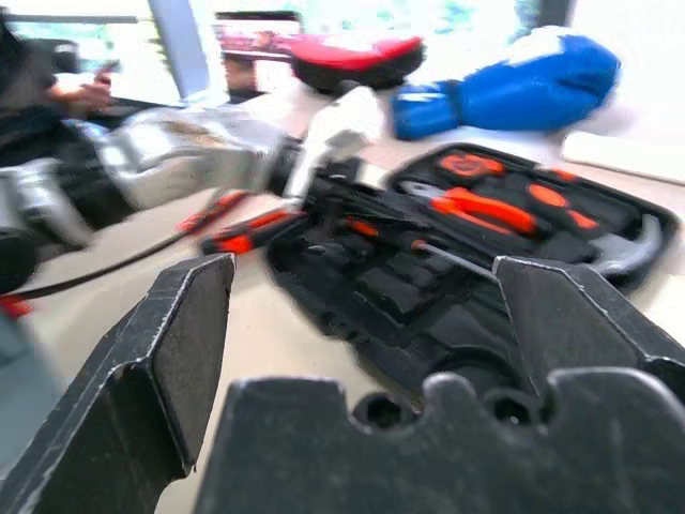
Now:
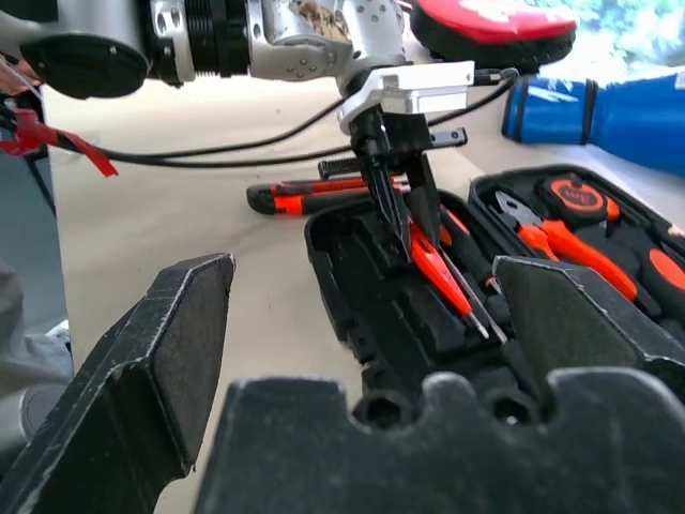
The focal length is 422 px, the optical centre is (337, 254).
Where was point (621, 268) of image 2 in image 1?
[514, 206]
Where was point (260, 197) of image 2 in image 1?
[209, 246]
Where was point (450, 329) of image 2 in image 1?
[406, 293]
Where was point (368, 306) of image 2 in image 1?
[336, 300]
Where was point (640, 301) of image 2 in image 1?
[536, 225]
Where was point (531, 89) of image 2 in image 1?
[405, 96]
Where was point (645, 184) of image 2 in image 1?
[515, 142]
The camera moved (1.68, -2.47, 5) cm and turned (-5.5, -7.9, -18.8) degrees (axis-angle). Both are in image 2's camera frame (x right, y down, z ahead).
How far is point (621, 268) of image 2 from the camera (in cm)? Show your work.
In image 1: (514, 206)
Lens distortion: small
With the camera's turn undone = (514, 206) rotated by (5.5, 7.9, 18.8) degrees = (602, 235)
Parallax in y = 235 − 268 = -33 px
Pixels from centre = 235 − 254 = -19 px
Depth = (focal length × move down − pixels from centre × move ahead) / parallax = (422 × (-2.47) − (-19) × 5) / (-33) = (-1042.34 − (-95)) / (-33) = -947.34 / (-33) = 28.7 cm
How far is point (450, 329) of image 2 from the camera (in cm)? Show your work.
In image 1: (406, 293)
Lens distortion: small
With the camera's turn undone = (406, 293) rotated by (5.5, 7.9, 18.8) degrees = (456, 284)
Parallax in y = 284 − 329 = -45 px
Pixels from centre = 284 − 254 = 30 px
Depth = (focal length × move down − pixels from centre × move ahead) / parallax = (422 × (-2.47) − 30 × 5) / (-45) = (-1042.34 − 150) / (-45) = -1192.34 / (-45) = 26.5 cm
